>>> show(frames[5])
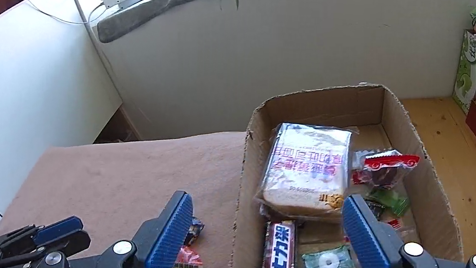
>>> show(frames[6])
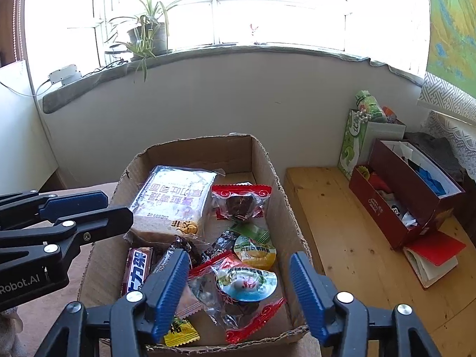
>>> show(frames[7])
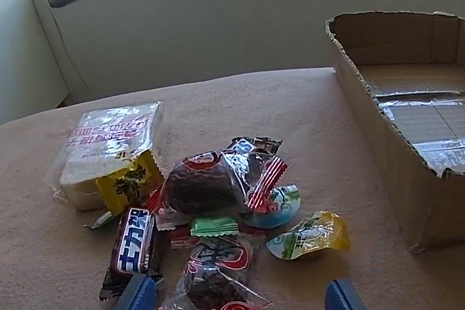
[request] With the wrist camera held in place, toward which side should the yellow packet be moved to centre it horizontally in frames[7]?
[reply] right
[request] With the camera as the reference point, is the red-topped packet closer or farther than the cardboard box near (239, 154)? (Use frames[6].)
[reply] closer
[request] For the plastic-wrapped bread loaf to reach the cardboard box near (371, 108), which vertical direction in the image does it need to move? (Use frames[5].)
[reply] up
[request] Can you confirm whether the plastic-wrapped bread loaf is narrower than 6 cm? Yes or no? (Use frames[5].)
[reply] no
